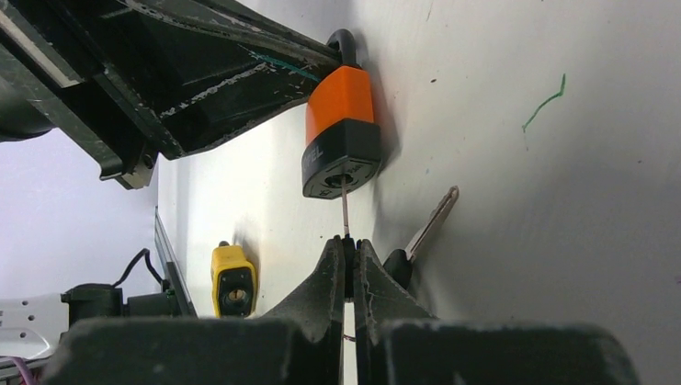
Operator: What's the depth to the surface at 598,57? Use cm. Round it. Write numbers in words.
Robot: nine centimetres
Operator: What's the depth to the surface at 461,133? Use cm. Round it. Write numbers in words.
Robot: thirteen centimetres
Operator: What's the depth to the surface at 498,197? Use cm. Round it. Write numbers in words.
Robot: eleven centimetres
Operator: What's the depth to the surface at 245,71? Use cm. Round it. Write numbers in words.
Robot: seventeen centimetres
